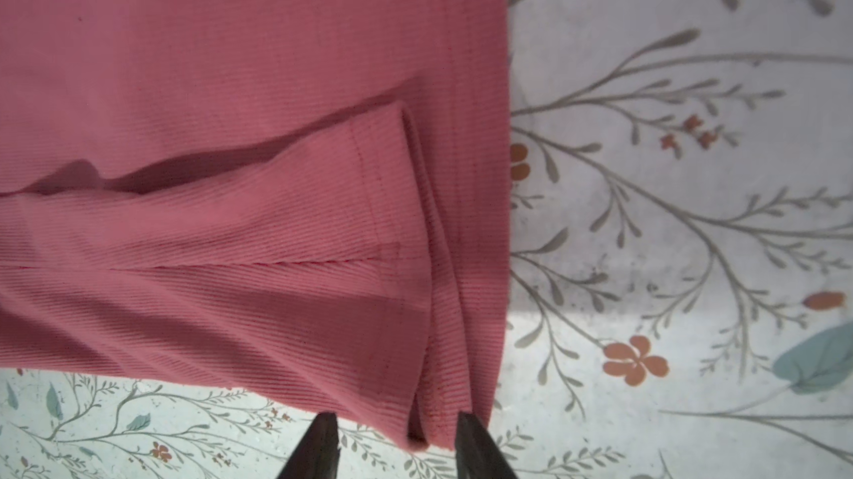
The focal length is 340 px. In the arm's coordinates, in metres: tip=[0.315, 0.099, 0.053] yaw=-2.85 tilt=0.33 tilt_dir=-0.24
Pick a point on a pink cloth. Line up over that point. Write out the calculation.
Pink cloth: at (216, 186)
Where the gripper would land: (412, 380)
Offset right in the picture ~ -0.068 m
Offset up in the picture ~ 0.060 m
Picture right, in the arm's axes = (cos(yaw), sin(yaw)) = (cos(-2.85), sin(-2.85)) = (-0.958, -0.287)
Picture up, in the arm's axes = (-sin(yaw), cos(yaw)) = (0.287, -0.958)
Move = offset right * picture right + offset up * picture up = -0.068 * (-0.958, -0.287) + 0.060 * (0.287, -0.958) = (0.082, -0.038) m
New position = tip + move = (0.315, 0.099) + (0.082, -0.038) = (0.397, 0.061) m
Distance to move = sqrt(0.082**2 + (-0.038)**2) = 0.090 m
Lined up to begin with (within 0.02 m)? 0.090 >= 0.02, so no
